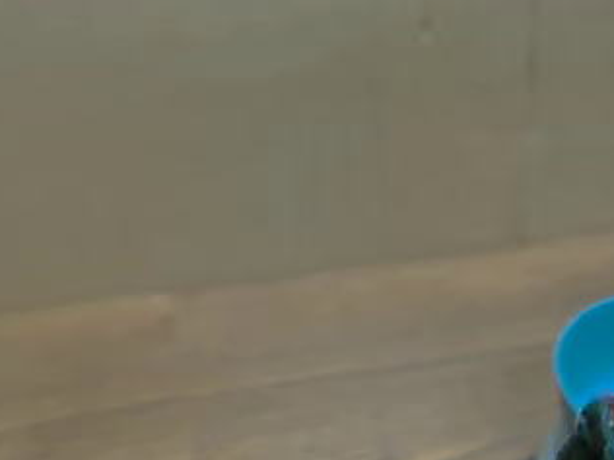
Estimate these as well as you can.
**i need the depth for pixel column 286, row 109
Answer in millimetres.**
~581 millimetres

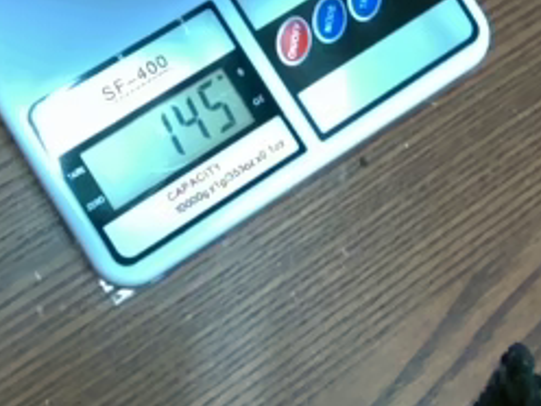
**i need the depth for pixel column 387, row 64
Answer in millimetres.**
~234 millimetres

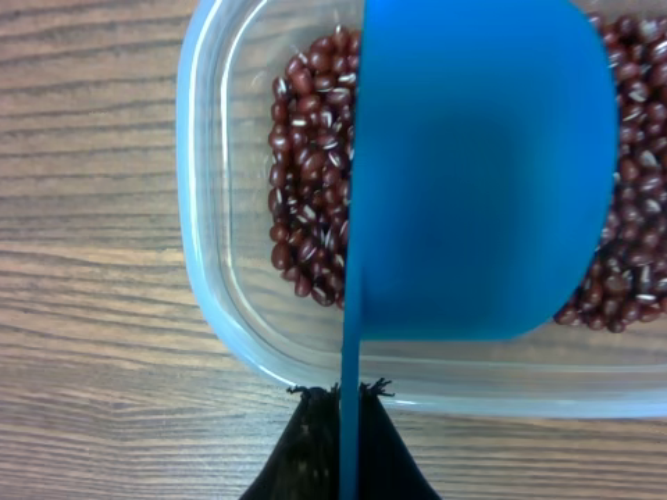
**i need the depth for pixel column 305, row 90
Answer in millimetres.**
~148 millimetres

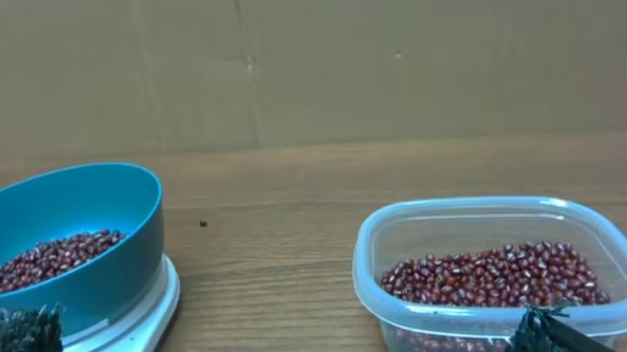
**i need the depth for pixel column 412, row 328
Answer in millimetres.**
~253 millimetres

